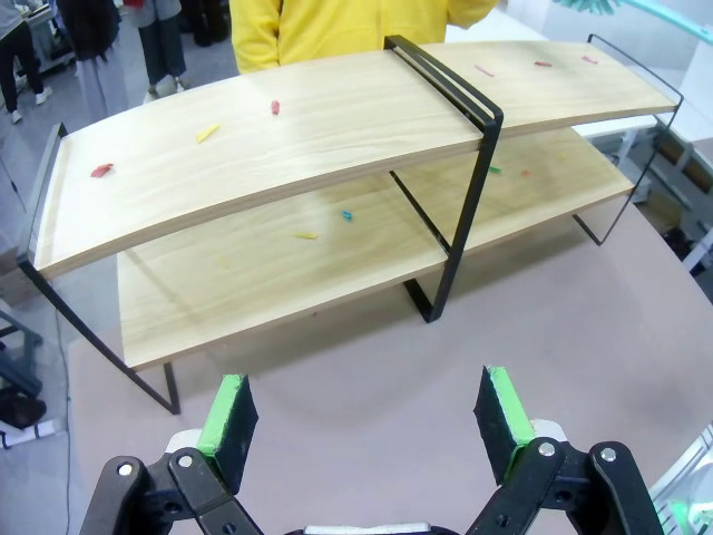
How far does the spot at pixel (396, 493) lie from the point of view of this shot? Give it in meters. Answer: The camera is 0.467 m from the spot at pixel (396, 493).
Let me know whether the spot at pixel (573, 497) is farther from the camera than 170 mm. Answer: No.
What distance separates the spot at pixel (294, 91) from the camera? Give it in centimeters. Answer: It's roughly 37.6 cm from the lens.
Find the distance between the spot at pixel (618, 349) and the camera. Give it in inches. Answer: Approximately 22.8 in.
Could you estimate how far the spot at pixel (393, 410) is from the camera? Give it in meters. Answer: Its depth is about 0.533 m.
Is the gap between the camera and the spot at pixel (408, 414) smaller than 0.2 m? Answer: No.
